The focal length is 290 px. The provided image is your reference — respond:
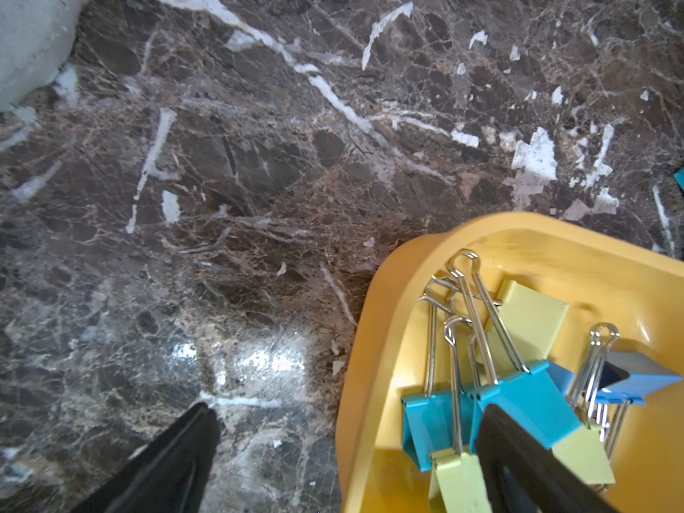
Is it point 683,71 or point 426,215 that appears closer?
point 426,215

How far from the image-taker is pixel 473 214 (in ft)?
0.551

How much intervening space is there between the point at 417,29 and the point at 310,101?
6.9 cm

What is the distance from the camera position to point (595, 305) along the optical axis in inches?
7.53

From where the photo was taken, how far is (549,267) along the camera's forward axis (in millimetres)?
172

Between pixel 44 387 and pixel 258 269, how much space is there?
0.344ft

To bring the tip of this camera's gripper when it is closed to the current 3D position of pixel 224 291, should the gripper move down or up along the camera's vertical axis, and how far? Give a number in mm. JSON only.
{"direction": "up", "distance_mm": 34}

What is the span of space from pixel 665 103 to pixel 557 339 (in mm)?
167

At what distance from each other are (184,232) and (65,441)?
0.346 ft

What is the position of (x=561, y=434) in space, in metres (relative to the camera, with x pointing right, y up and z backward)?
(0.103, -0.078, -0.133)

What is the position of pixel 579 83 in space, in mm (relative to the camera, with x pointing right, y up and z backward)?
(147, 100, -174)

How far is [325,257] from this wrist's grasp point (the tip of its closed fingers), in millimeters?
76

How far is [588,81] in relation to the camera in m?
0.175

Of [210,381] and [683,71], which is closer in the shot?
[210,381]

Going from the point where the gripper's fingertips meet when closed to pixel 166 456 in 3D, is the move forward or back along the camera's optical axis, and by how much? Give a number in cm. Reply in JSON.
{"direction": "back", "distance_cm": 2.4}

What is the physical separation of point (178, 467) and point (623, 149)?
0.279 meters

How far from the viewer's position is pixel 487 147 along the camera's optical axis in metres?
0.165

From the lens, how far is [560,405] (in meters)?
0.139

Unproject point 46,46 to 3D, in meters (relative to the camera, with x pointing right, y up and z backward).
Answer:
(-0.114, 0.076, -0.112)

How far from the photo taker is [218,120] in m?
0.135

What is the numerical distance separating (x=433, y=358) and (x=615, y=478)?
17.6cm

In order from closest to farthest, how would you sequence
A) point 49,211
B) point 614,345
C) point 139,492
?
point 139,492 < point 49,211 < point 614,345

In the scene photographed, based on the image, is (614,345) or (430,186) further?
(614,345)

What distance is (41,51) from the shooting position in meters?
0.112

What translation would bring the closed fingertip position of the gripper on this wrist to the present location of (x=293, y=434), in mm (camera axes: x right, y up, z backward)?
(-28, -41, -63)

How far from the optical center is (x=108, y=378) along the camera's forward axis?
0.448 feet

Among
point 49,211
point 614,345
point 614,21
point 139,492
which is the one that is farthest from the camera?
point 614,345
